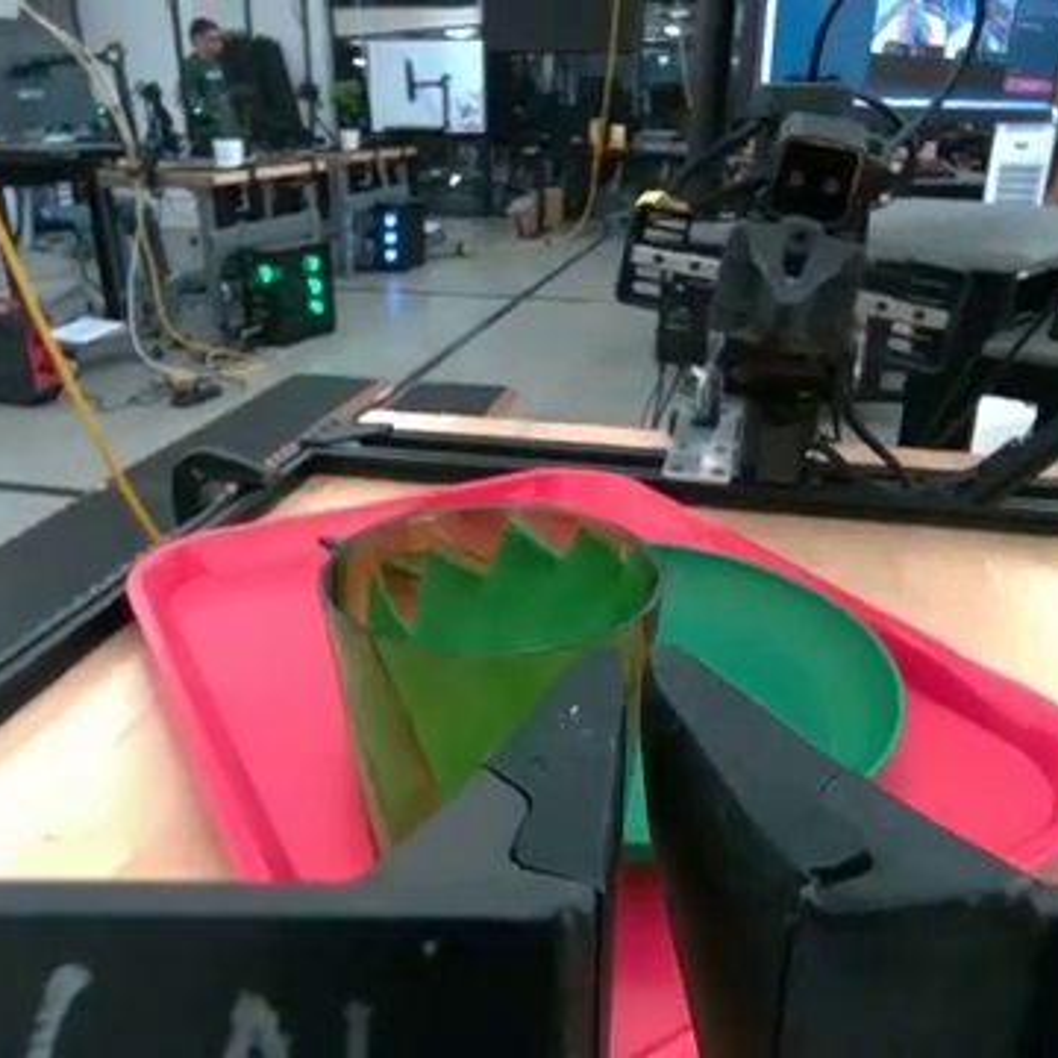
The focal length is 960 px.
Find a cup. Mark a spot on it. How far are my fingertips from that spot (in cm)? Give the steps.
Where the fingertips would meet: pixel (630, 705), depth ~ 11.0 cm
Cup: pixel (480, 592), depth ~ 29.3 cm
Ahead = object depth - fingertip depth = 29.3 - 11.0 = 18.3 cm
Right of the fingertips ~ -2.9 cm
Down from the fingertips ~ -0.3 cm
Straight-line distance = sqrt(ahead**2 + right**2 + down**2) = sqrt(18.3**2 + (-2.9)**2 + (-0.3)**2) = 18.5 cm
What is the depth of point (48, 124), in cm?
417.5
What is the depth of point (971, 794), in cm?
40.8
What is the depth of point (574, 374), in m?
4.011
